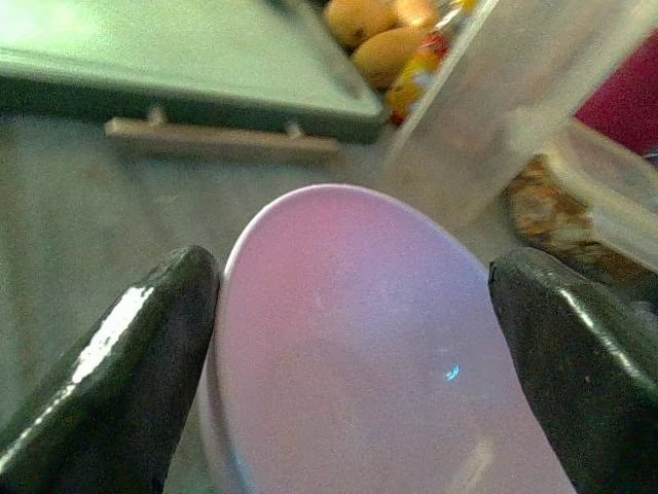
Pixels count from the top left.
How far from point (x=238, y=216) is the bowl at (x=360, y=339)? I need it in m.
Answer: approximately 0.11 m
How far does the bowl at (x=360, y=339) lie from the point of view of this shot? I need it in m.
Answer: approximately 0.16 m
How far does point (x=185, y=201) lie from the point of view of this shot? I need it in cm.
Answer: approximately 23 cm
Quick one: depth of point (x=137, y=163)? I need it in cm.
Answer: approximately 23 cm
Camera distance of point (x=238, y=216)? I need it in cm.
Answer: approximately 23 cm
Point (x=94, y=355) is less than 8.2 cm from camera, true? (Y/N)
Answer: Y
